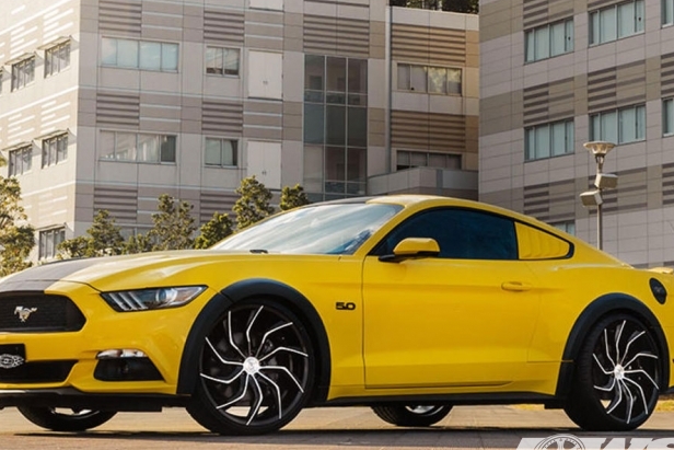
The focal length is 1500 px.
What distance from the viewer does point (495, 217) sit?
10.4 meters

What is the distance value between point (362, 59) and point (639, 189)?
55.5 ft

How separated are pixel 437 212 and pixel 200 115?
51952 mm

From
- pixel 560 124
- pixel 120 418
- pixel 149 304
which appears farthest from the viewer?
pixel 560 124

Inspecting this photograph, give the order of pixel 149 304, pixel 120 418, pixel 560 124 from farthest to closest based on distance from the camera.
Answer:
pixel 560 124
pixel 120 418
pixel 149 304

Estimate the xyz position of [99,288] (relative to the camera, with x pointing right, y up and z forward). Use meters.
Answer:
(-1.37, -0.36, 8.63)

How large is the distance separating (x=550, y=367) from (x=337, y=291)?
181cm

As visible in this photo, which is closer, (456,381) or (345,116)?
(456,381)

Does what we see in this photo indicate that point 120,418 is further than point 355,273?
Yes

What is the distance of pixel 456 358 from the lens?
964 centimetres

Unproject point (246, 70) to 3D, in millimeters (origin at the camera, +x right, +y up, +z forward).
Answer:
(-3745, 6401, 62393)

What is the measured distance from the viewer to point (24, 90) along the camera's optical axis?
2561 inches

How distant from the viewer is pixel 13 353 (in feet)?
29.1

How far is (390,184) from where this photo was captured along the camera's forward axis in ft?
203

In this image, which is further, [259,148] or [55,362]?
[259,148]

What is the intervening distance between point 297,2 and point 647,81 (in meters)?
17.6

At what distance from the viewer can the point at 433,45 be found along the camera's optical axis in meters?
66.2

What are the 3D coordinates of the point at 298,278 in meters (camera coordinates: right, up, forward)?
(-0.23, -0.32, 9.05)

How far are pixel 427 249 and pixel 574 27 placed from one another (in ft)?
153

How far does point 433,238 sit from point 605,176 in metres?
21.7

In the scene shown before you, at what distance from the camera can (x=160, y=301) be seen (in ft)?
28.3

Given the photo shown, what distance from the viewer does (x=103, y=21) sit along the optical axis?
60181 mm

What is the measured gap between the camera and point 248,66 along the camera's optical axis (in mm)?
62456
